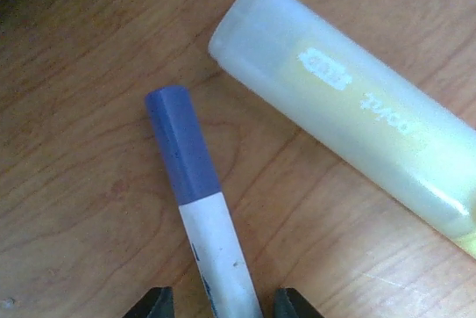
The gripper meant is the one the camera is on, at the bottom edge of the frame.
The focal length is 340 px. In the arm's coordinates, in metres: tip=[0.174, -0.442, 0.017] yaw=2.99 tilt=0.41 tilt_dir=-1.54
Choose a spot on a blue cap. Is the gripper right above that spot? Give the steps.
Blue cap: pixel (188, 157)
Spot straight below the gripper: (224, 309)
Error right in the image: about -0.009 m
Error up in the image: about 0.042 m
Image right, in the arm's axes = (cos(yaw), sin(yaw)) = (cos(2.99), sin(2.99)) = (-0.989, 0.151)
Image up, in the arm's axes = (-sin(yaw), cos(yaw)) = (-0.151, -0.989)
Move = error right * image right + error up * image up = -0.009 * (-0.989, 0.151) + 0.042 * (-0.151, -0.989) = (0.003, -0.043) m
New position = tip + move = (0.174, -0.442) + (0.003, -0.043) = (0.177, -0.485) m
Length of the move = sqrt(0.003^2 + (-0.043)^2) = 0.043 m
Lined up (within 0.02 m)? 0.043 >= 0.02, so no
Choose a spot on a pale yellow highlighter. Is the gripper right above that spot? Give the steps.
Pale yellow highlighter: pixel (365, 122)
Spot straight below the gripper: (224, 309)
Error right in the image: about 0.034 m
Error up in the image: about 0.050 m
Image right, in the arm's axes = (cos(yaw), sin(yaw)) = (cos(2.99), sin(2.99)) = (-0.989, 0.151)
Image up, in the arm's axes = (-sin(yaw), cos(yaw)) = (-0.151, -0.989)
Move = error right * image right + error up * image up = 0.034 * (-0.989, 0.151) + 0.050 * (-0.151, -0.989) = (-0.041, -0.044) m
New position = tip + move = (0.174, -0.442) + (-0.041, -0.044) = (0.133, -0.486) m
Length of the move = sqrt((-0.041)^2 + (-0.044)^2) = 0.060 m
Lined up (within 0.02 m)? 0.060 >= 0.02, so no
